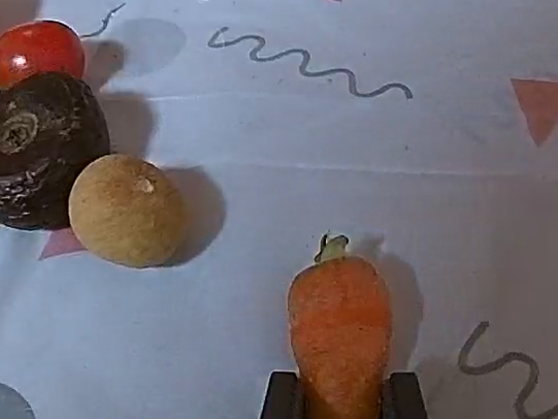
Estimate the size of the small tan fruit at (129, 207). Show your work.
Real span ~ 2.4 cm
Edges: (104, 259), (151, 164)
Span in pixels = sqrt((151 - 104)**2 + (259 - 164)**2) = 106 px
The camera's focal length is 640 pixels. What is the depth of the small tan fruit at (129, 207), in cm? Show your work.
Distance from the camera = focal length * real span / span in pixels = 640 * 2.4 / 106 = 14.5 cm
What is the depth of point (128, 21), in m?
0.208
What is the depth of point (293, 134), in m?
0.175
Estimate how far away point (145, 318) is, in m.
0.139
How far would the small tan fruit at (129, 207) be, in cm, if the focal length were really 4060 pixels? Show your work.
Distance from the camera = focal length * real span / span in pixels = 4060 * 2.4 / 106 = 91.9 cm
